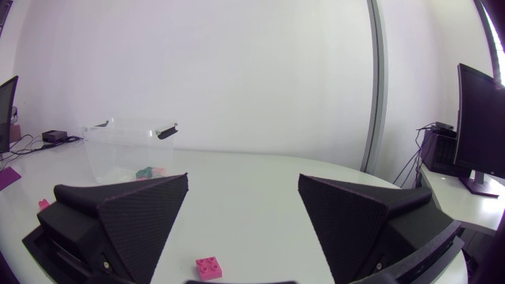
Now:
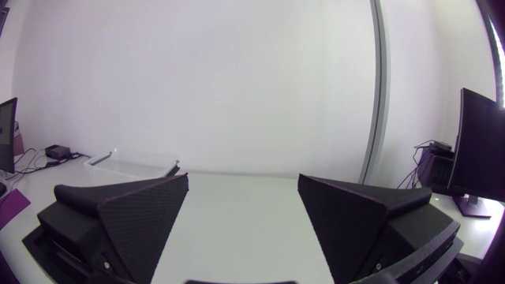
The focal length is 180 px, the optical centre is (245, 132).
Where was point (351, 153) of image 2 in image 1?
[353, 135]
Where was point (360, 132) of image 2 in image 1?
[360, 113]
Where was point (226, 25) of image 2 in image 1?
[227, 7]
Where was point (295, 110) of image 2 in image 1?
[295, 87]
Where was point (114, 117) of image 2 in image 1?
[112, 98]
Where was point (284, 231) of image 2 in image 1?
[289, 201]
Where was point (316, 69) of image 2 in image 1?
[314, 49]
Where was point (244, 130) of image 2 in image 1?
[244, 107]
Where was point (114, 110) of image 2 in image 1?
[113, 91]
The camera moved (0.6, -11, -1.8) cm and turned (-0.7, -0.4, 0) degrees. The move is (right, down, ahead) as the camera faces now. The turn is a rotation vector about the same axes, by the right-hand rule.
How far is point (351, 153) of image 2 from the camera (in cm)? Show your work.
In image 1: (353, 135)
Lens distortion: too large to triangulate
Estimated depth ≈ 85.2 cm
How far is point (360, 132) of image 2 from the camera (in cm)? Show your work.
In image 1: (360, 113)
Lens distortion: too large to triangulate
Estimated depth ≈ 82.8 cm
